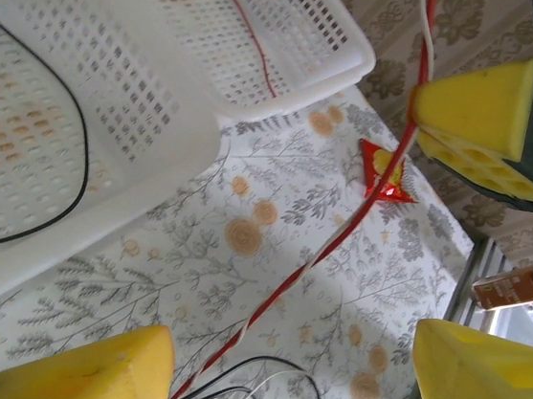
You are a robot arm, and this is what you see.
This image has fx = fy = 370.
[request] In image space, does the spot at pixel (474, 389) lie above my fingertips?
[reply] no
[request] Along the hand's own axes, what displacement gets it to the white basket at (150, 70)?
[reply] 102 millimeters to the left, 42 millimeters up, 218 millimeters forward
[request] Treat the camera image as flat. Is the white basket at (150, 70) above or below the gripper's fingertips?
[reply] above
